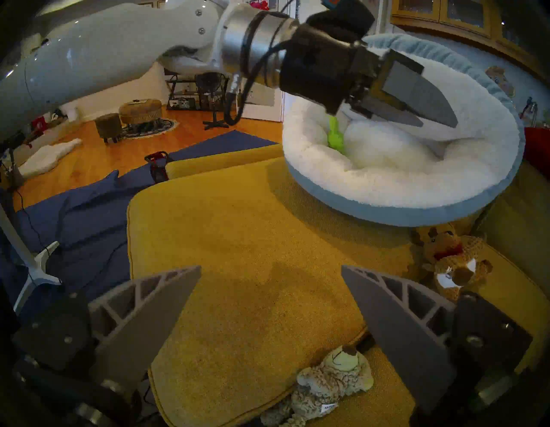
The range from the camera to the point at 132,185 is 1.69m.
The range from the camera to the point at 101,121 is 2.39m.
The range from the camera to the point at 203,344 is 0.25m.
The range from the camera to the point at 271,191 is 0.52m.
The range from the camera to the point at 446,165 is 0.31m.
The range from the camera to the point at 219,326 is 0.27m.
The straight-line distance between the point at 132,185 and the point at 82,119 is 3.44m.
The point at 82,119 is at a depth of 3.41m.
